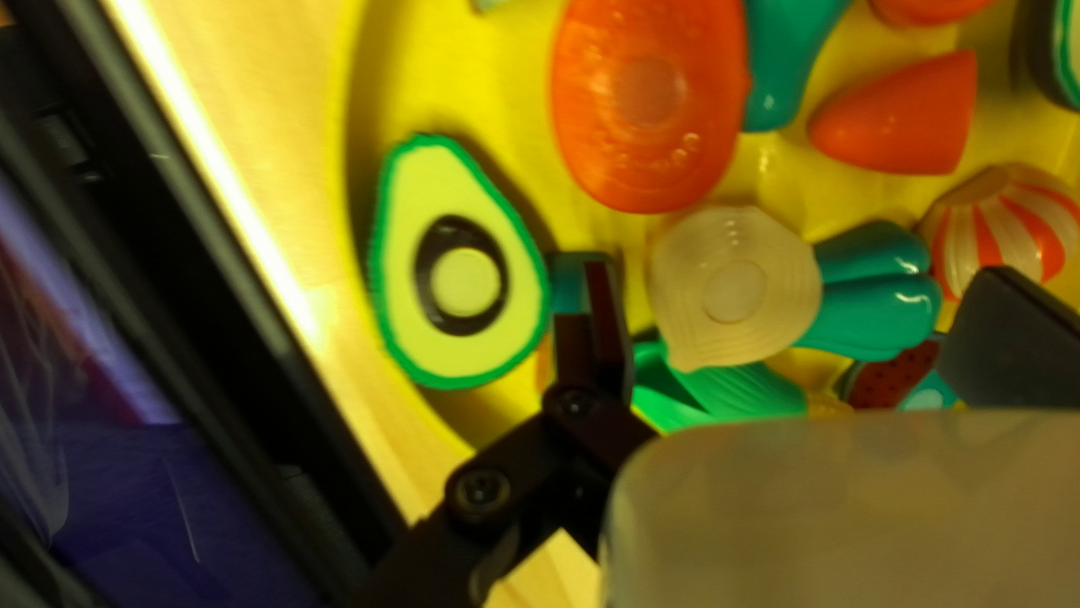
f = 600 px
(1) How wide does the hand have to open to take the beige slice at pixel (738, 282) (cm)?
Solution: The breadth of the beige slice at pixel (738, 282) is about 4.8 centimetres.
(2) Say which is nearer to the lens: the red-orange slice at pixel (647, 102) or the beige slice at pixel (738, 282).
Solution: Comparing the red-orange slice at pixel (647, 102) and the beige slice at pixel (738, 282), the smaller distance from the camera belongs to the red-orange slice.
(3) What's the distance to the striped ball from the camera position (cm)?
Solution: The depth of the striped ball is 18.5 centimetres.
